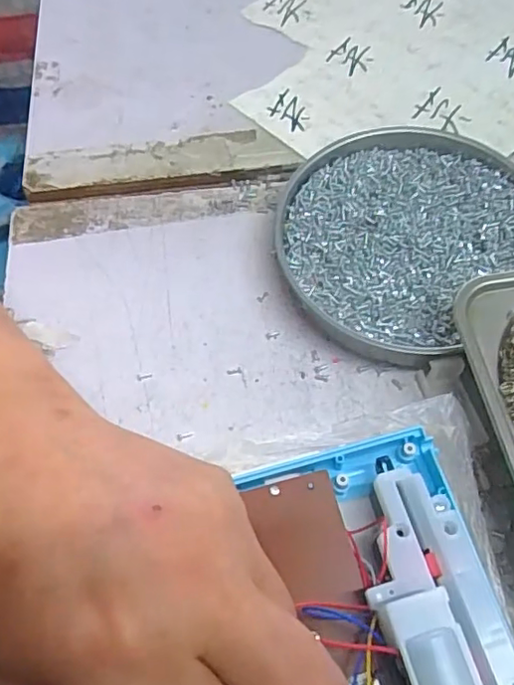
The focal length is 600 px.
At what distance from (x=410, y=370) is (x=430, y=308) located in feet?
0.109

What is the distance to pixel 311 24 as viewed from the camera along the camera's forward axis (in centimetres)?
40.6

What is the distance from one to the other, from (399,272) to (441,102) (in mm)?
129

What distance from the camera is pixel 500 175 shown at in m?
0.313

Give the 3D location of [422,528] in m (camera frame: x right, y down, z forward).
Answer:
(0.056, 0.063, 0.201)

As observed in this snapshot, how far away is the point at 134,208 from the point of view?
0.343 meters

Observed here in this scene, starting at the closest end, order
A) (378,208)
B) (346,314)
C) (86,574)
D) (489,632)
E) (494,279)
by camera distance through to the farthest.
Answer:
(86,574) → (489,632) → (494,279) → (346,314) → (378,208)

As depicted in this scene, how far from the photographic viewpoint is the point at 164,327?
0.992ft

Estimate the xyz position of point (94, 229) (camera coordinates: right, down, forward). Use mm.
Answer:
(-90, -63, 337)

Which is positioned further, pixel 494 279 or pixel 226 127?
pixel 226 127

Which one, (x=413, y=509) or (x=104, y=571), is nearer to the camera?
(x=104, y=571)

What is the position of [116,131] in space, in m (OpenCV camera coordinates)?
(-0.082, -0.124, 0.356)

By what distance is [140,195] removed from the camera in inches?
13.60

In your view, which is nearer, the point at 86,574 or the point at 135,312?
the point at 86,574

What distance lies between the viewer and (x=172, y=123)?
360 millimetres

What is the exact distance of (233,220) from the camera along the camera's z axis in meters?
0.337

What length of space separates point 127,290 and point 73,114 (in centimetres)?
13.2

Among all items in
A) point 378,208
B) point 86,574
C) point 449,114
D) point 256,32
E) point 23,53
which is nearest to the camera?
point 86,574

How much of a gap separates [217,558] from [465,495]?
114 millimetres

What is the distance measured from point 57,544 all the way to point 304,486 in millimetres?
98

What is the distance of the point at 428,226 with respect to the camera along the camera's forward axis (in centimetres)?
31.2

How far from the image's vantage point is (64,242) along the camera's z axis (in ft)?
1.098

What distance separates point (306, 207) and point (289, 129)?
0.069 metres
